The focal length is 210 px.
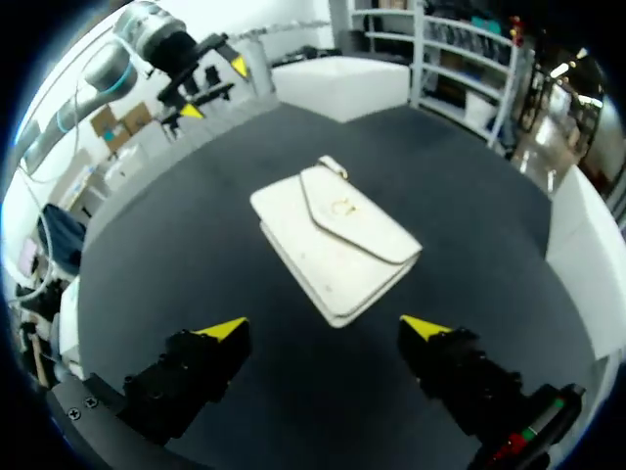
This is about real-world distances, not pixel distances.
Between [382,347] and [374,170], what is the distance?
0.303 m

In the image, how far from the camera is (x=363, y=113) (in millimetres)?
505

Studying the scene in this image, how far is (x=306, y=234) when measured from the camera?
0.232 meters

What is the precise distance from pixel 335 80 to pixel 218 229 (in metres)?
0.428

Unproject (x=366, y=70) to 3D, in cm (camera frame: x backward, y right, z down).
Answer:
(-39.7, 11.3, -45.0)

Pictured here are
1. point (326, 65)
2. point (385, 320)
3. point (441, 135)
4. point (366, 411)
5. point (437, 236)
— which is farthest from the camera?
point (326, 65)

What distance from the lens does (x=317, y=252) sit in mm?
218

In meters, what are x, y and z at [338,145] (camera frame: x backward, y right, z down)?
(-0.426, 0.035, -0.217)

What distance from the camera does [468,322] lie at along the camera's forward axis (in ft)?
0.682

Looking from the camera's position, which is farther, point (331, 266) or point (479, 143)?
point (479, 143)

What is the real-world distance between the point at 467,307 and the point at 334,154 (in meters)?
0.372

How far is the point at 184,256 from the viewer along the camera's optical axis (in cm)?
30.0

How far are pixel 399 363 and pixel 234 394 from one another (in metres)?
0.199

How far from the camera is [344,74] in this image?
382 millimetres

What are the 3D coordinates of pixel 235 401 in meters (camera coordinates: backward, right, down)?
(-0.178, -0.105, 0.190)

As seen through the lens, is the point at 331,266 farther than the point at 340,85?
No

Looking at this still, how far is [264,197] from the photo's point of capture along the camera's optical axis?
26.8 centimetres

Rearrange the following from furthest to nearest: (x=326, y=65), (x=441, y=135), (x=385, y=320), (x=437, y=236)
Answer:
1. (x=326, y=65)
2. (x=441, y=135)
3. (x=437, y=236)
4. (x=385, y=320)

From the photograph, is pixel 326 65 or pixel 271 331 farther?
pixel 326 65

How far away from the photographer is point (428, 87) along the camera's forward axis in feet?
6.715

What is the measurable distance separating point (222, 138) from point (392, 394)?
72.0 cm

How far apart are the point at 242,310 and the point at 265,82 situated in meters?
2.060

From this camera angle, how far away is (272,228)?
0.238 meters
